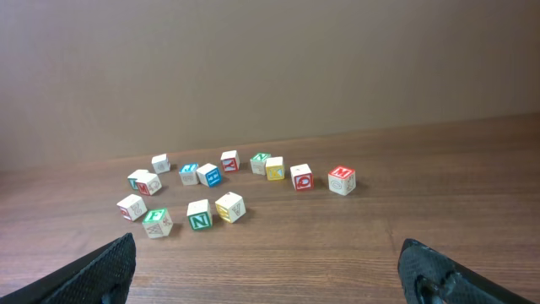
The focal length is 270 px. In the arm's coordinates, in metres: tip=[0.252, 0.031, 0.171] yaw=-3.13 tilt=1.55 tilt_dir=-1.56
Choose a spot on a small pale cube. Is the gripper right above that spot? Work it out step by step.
Small pale cube: at (199, 214)
Where the gripper would land: below the image
Error right in the image ≈ -0.126 m
Error up in the image ≈ 0.237 m
Image right, in the arm's axes = (cos(yaw), sin(yaw)) = (cos(-3.13), sin(-3.13)) = (-1.000, -0.012)
Image up, in the arm's axes = (-sin(yaw), cos(yaw)) = (0.012, -1.000)
Move = error right · image right + error up · image up = -0.126 · (-1.000, -0.012) + 0.237 · (0.012, -1.000) = (0.129, -0.235) m
New position = tip + move = (0.252, 0.031) + (0.129, -0.235) = (0.381, -0.204) m
Distance to move = √(0.129² + (-0.235)²) = 0.268 m
Lined up (within 0.02 m)? 0.268 ≥ 0.02, so no
